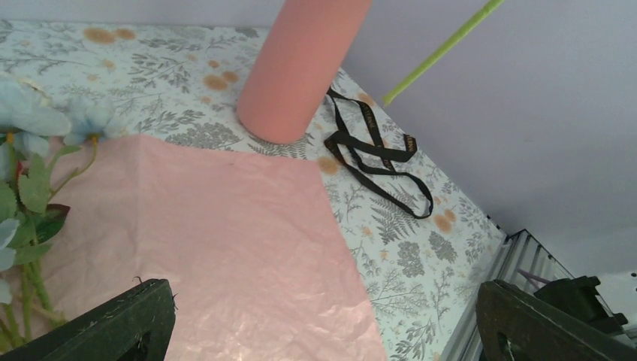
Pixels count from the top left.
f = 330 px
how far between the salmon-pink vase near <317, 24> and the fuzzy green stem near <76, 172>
0.318 m

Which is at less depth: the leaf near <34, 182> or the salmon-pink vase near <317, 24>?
the leaf

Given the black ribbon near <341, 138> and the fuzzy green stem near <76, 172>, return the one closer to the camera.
the fuzzy green stem

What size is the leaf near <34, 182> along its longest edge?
0.048 m

